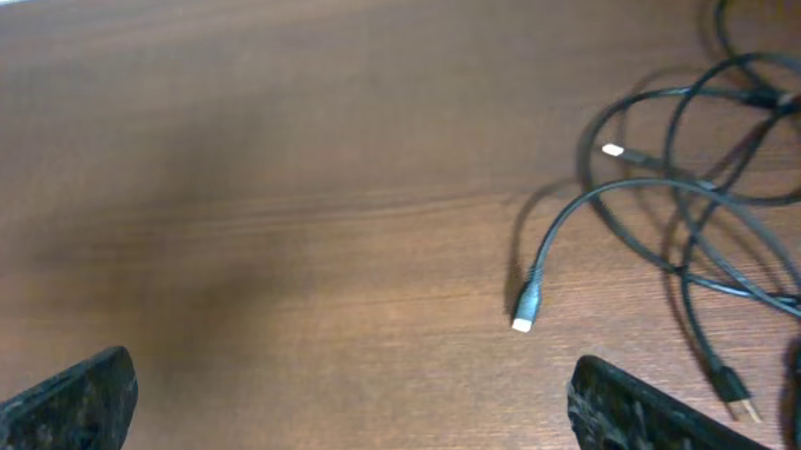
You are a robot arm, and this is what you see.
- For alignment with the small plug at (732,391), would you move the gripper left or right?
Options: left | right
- right
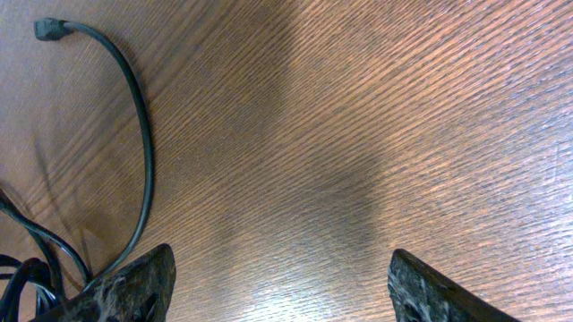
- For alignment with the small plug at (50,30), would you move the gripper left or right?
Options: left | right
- left
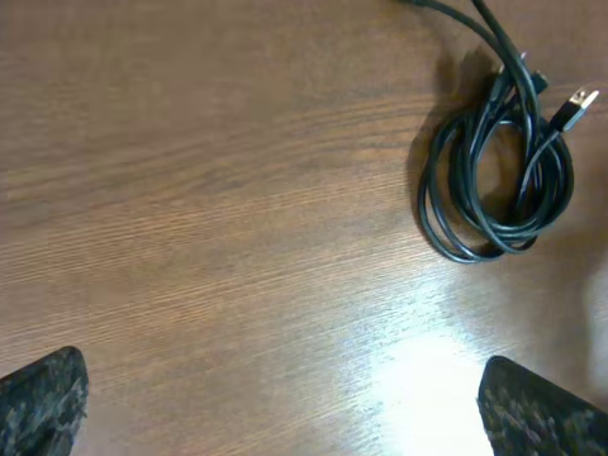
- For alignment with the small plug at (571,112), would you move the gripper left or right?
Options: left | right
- right
